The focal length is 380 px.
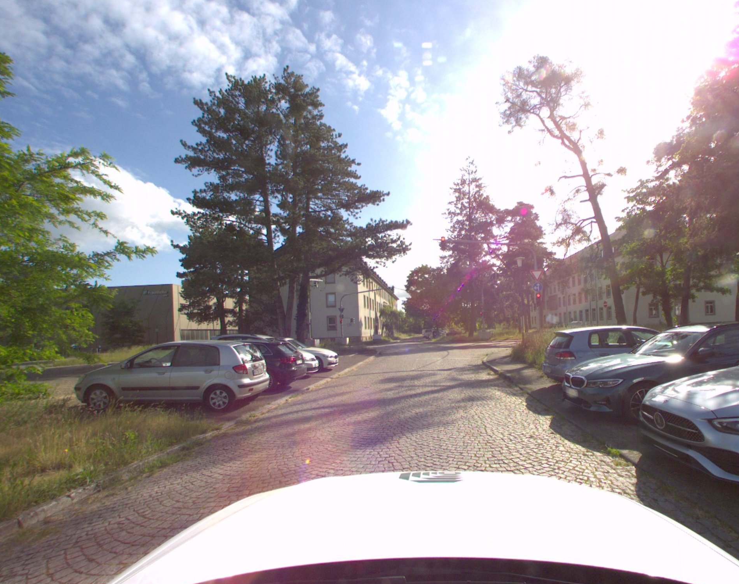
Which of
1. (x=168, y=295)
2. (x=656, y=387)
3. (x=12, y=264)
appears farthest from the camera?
(x=168, y=295)

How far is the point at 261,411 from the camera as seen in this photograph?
8.52 m

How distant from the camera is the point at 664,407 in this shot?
3422 millimetres

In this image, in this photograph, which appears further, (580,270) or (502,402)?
(580,270)

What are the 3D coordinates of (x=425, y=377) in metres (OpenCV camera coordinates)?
(1.86, 2.77, 12.10)

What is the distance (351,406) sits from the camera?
8.00 m

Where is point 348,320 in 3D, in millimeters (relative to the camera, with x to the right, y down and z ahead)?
(-2895, 4376, 58016)

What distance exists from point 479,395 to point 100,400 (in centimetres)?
805

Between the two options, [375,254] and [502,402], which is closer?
[502,402]

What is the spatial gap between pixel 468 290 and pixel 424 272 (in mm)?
16709

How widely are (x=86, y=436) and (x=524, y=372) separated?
1039 centimetres

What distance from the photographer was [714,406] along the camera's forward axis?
3.03 metres

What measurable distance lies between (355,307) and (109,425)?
5219 cm

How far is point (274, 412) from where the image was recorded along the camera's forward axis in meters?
8.18

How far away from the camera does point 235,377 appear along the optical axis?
8.37 m

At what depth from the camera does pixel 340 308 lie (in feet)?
192

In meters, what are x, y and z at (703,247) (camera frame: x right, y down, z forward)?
(8.28, -1.13, 8.43)

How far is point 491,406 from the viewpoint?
274 inches

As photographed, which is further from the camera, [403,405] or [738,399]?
[403,405]

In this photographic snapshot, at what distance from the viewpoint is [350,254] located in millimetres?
26952

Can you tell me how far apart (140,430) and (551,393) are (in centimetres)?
790

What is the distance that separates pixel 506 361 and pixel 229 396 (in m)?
11.2

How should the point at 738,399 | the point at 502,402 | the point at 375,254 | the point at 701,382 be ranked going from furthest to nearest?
the point at 375,254 > the point at 502,402 > the point at 701,382 > the point at 738,399
